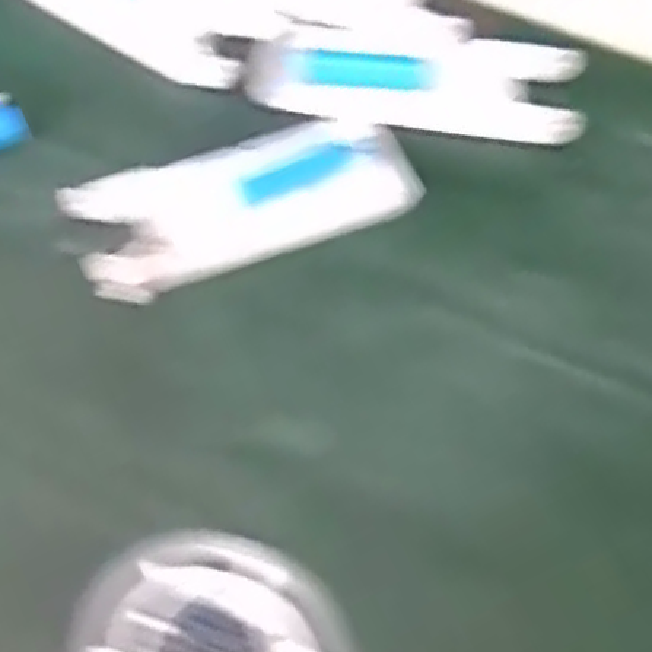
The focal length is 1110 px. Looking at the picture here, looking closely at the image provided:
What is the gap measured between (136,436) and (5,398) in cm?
4.4

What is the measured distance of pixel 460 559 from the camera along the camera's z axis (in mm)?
337

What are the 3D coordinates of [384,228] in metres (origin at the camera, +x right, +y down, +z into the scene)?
(0.020, -0.034, 0.383)

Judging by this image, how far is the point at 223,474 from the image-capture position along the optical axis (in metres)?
0.342

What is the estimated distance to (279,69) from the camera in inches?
16.01

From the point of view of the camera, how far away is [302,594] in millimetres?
281

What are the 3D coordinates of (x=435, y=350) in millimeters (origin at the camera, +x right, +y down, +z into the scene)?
(35, 8, 366)

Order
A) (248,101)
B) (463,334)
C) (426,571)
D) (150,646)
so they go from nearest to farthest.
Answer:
(150,646) < (426,571) < (463,334) < (248,101)

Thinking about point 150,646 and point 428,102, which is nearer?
point 150,646

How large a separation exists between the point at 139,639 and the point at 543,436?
0.145 m

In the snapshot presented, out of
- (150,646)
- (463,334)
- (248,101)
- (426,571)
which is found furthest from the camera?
(248,101)

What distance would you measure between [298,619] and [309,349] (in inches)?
4.11

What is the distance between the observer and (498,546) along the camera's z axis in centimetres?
34.0

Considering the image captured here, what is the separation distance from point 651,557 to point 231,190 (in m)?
0.176

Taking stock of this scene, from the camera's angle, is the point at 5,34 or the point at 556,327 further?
the point at 5,34

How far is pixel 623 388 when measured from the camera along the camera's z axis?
0.366 meters

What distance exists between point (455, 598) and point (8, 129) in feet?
0.714

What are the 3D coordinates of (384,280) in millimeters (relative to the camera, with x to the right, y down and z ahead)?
(19, -15, 374)

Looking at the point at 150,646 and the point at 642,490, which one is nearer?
the point at 150,646

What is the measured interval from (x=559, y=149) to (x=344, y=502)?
0.502ft

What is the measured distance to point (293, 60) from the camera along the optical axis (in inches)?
16.02

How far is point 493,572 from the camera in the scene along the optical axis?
1.103 feet

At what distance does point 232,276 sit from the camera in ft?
1.217
